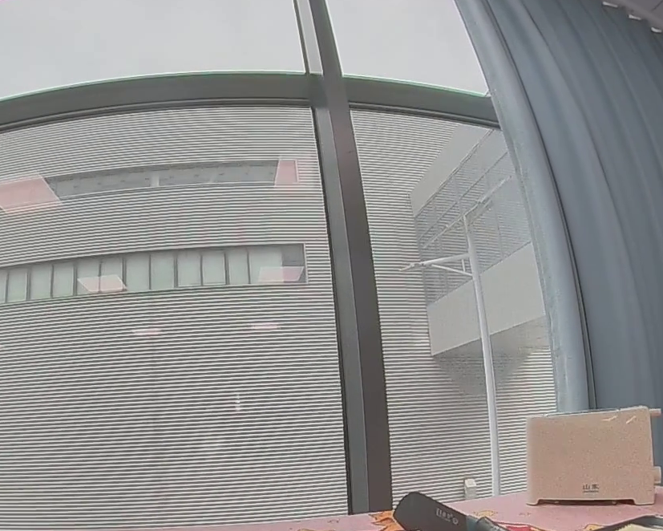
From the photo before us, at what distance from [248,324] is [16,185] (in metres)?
0.84

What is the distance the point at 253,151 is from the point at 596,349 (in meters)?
1.13

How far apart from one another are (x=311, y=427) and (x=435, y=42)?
59.38 inches

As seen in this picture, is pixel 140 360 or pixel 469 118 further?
pixel 469 118

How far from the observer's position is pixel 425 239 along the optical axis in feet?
4.30

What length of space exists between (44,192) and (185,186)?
16.70 inches

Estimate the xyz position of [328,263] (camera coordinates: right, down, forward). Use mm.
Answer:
(-9, -6, 1214)

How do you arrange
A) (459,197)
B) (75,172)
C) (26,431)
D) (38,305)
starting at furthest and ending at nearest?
(459,197) → (75,172) → (38,305) → (26,431)

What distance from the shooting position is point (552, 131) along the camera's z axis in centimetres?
134.9

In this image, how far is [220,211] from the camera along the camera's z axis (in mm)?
1200

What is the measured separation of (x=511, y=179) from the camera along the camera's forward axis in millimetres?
1470

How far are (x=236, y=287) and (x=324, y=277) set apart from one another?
0.24 m

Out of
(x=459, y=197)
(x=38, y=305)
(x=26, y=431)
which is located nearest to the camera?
(x=26, y=431)

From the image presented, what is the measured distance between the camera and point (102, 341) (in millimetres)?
999

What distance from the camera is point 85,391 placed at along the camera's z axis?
94.0cm

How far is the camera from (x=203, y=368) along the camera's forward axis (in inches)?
40.63

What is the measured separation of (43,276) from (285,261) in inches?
26.57

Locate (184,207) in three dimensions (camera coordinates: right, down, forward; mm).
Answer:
(-403, -177, 1183)

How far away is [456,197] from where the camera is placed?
139.1 centimetres

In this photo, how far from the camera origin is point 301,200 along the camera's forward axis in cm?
126.5

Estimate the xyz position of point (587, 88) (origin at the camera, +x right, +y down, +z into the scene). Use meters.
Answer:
(0.976, -0.731, 1.570)

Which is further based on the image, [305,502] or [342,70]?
[342,70]

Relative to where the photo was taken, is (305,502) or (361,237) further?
(361,237)
